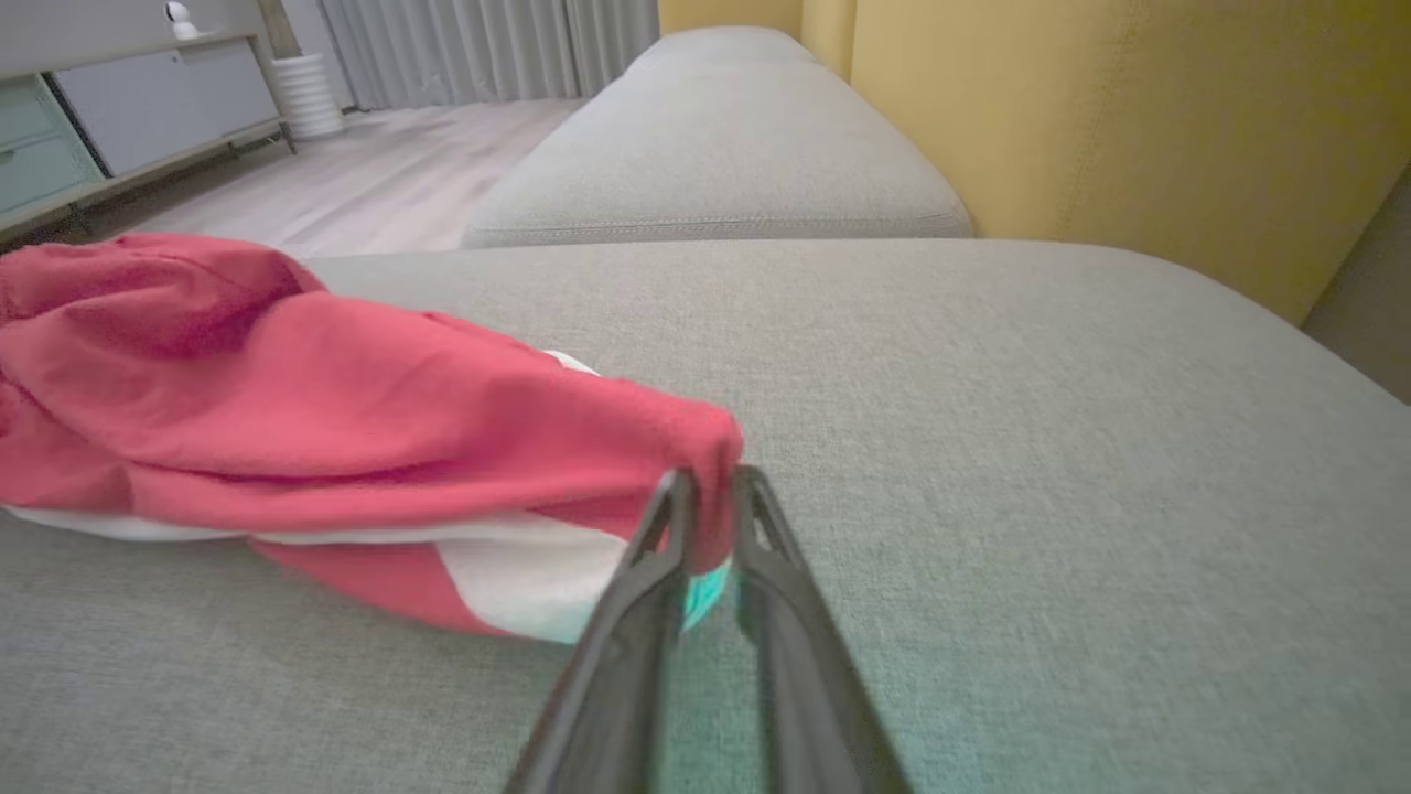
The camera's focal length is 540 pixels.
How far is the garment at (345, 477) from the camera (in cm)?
16.2
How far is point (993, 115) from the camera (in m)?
0.552
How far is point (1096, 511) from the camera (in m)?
0.179
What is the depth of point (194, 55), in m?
1.918
